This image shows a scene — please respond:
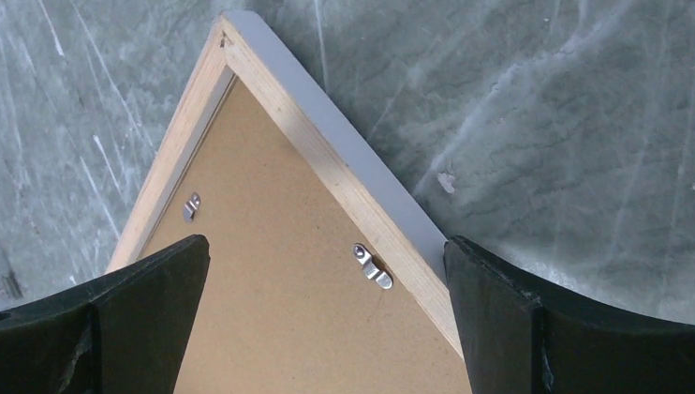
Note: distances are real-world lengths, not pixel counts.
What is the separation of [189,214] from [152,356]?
0.16 m

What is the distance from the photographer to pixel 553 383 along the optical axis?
0.07 m

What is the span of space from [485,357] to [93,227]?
365 millimetres

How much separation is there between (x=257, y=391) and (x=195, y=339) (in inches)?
2.61

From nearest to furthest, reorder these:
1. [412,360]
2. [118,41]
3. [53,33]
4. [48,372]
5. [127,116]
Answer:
[48,372]
[412,360]
[118,41]
[127,116]
[53,33]

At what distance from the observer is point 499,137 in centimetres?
14.3

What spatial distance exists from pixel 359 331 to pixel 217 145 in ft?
0.40

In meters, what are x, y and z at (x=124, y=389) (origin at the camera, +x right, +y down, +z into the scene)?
(-0.051, 0.044, 0.092)

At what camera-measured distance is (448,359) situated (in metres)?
0.17

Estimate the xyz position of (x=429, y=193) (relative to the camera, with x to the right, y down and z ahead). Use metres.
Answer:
(0.033, -0.001, 0.165)

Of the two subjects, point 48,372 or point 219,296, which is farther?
point 219,296

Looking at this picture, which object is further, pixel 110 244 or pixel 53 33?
pixel 110 244

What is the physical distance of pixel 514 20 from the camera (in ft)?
0.42

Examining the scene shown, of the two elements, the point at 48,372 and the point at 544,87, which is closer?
the point at 48,372

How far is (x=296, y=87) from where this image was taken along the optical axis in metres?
0.17

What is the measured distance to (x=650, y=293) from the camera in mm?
132

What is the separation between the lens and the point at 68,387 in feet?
0.24

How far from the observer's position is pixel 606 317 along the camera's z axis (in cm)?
7.4

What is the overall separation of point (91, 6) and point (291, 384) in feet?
0.90

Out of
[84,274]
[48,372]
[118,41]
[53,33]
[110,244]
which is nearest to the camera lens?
[48,372]

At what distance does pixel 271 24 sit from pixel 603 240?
6.27 inches

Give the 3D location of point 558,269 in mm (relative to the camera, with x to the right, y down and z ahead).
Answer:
(75, 26, 146)

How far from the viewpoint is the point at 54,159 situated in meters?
0.36
